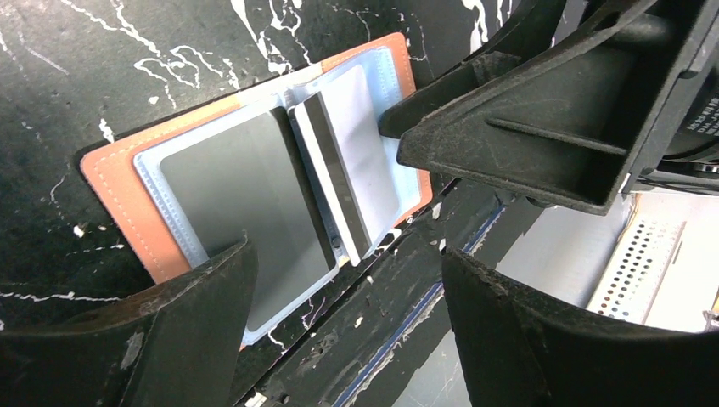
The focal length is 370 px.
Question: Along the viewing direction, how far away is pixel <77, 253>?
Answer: 12 centimetres

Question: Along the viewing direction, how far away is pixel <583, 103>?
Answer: 14 centimetres

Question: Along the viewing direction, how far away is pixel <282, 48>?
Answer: 15 centimetres

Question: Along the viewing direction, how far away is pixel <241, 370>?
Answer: 18 centimetres

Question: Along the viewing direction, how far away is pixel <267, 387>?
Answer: 20 centimetres

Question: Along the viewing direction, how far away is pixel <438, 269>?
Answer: 28 centimetres

